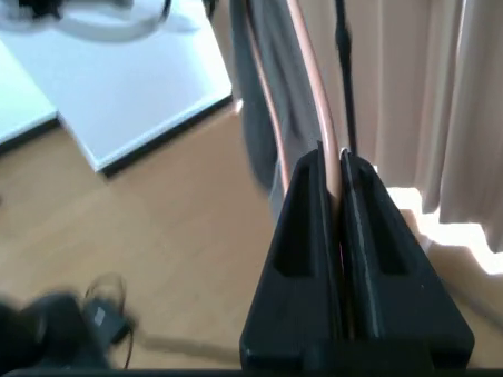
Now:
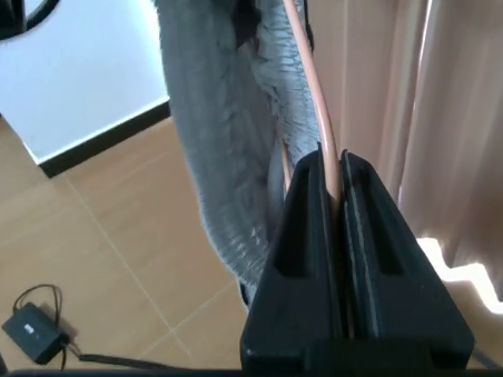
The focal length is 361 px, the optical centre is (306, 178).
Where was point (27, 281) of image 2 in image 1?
[93, 273]
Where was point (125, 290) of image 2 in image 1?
[180, 280]
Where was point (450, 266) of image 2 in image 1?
[494, 251]
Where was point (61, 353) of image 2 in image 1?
[129, 334]
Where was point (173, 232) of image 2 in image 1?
[221, 226]
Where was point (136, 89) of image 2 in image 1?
[181, 92]
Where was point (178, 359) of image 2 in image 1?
[232, 344]
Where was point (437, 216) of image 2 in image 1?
[481, 203]
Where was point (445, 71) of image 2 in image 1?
[484, 58]
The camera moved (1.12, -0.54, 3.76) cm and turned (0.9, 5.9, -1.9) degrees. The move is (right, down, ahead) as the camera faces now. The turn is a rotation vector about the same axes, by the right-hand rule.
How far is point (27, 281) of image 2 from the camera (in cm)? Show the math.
Same point in image 1: (93, 273)
Lens distortion: small
With the camera's turn undone = (93, 273) rotated by (-0.9, -5.9, 1.9) degrees = (35, 278)
Parallax in x = 35 − 27 = 8 px, too small to triangulate
Estimated depth ≈ 127.2 cm
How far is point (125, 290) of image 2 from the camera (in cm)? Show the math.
Same point in image 1: (180, 280)
Lens distortion: small
With the camera's turn undone = (180, 280) rotated by (-0.9, -5.9, 1.9) degrees = (132, 286)
Parallax in x = 132 − 125 = 7 px, too small to triangulate
Estimated depth ≈ 121.3 cm
